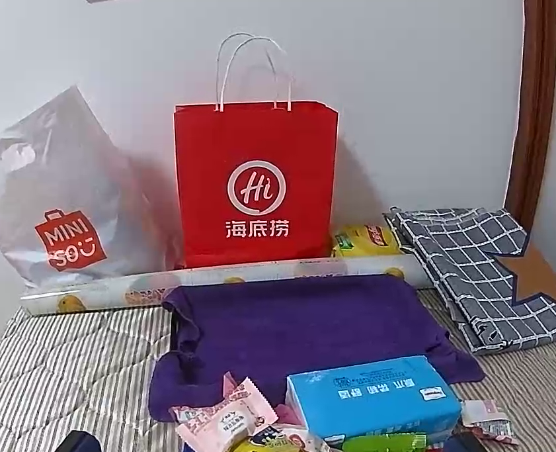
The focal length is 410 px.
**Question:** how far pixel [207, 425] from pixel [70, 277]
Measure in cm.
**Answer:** 37.0 centimeters

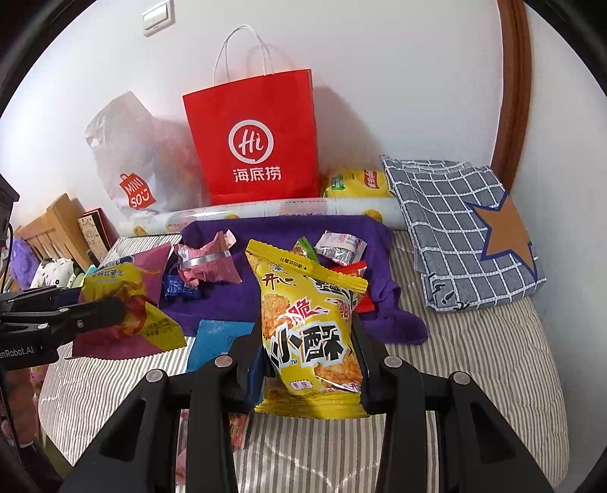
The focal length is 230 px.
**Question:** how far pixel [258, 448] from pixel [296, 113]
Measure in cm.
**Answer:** 44.6 centimeters

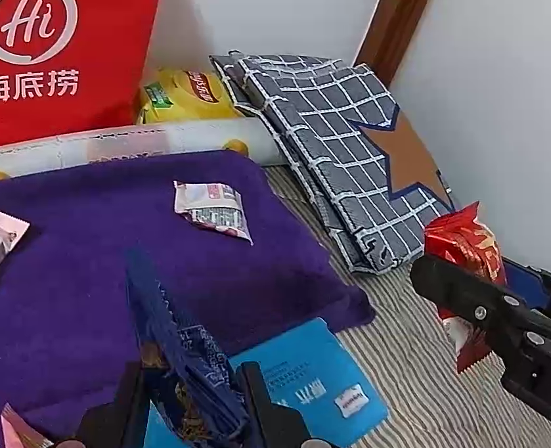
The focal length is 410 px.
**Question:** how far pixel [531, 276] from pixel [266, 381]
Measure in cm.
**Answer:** 15.7 centimeters

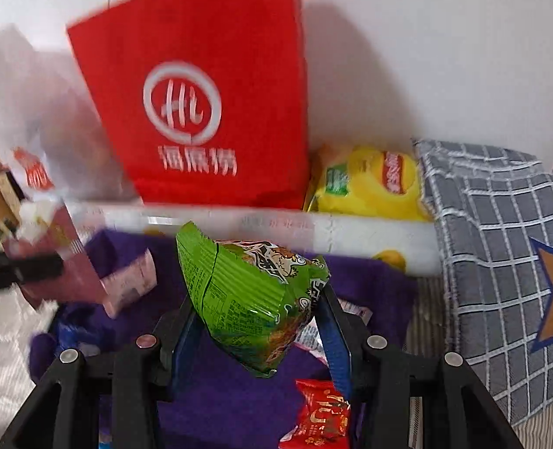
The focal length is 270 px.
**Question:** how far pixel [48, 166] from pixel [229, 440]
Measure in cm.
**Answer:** 38.5 centimeters

